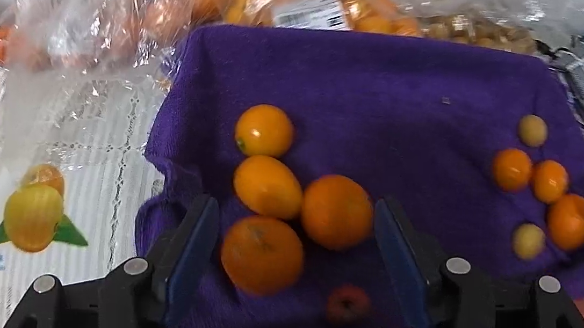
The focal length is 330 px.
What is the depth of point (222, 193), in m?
0.189
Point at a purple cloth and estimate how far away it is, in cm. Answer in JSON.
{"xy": [413, 119], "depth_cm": 23.8}
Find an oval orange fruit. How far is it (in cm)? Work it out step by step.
Location: (267, 187)
Opposite edges: (233, 179), (302, 193)
Size in pixels = √((302 − 233)² + (193 − 179)²) = 70 px
True size ≈ 3.8 cm
Distance = focal length × true size ÷ size in pixels = 330 × 3.8 ÷ 70 = 17.9 cm
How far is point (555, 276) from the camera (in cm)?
16.5
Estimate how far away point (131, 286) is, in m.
0.064
